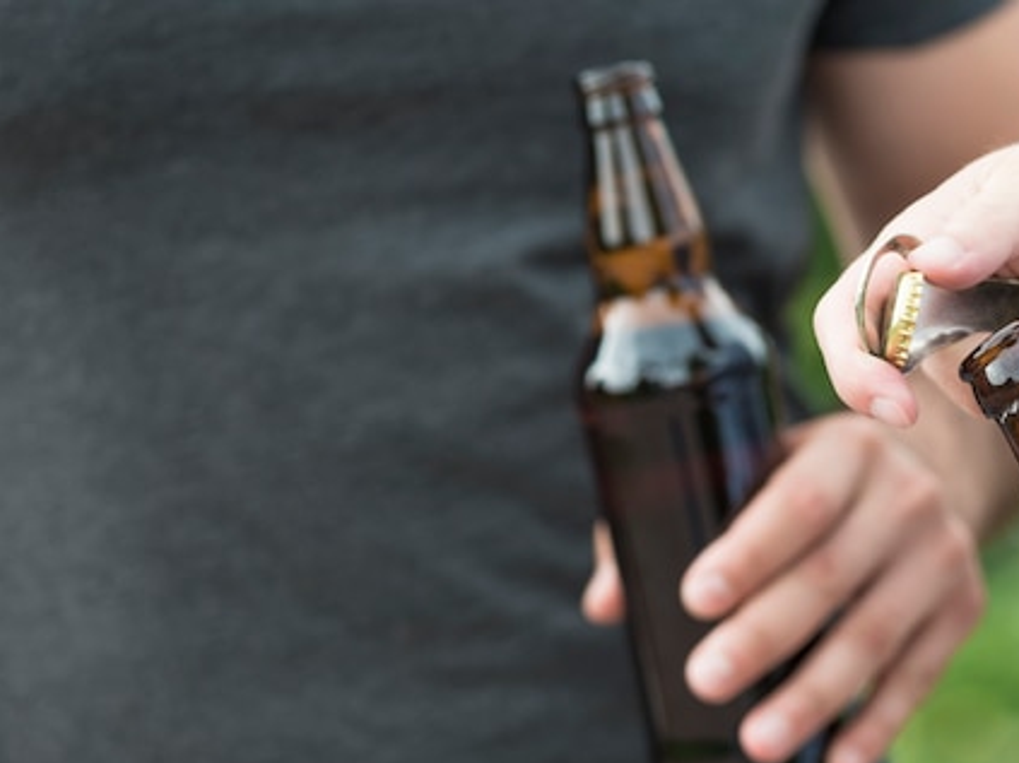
### i need the depth for the second brown beer bottle at x=670, y=432
Options: 1699 mm | 1100 mm | 711 mm
1100 mm

### Tell me: the gold bottle cap or the spot at x=331, y=114, which is nearer the camera?
Options: the gold bottle cap | the spot at x=331, y=114
the gold bottle cap

### is the camera less than 900 mm away from the spot at x=56, y=658
Options: Yes | No
No

### From where this photo was taken, how far away is the spot at x=548, y=460?
Options: 1933 mm | 1192 mm
1192 mm

### Where along the depth axis is the spot at x=528, y=617, counting from the camera?
Options: 724 mm | 1193 mm | 266 mm | 439 mm
1193 mm

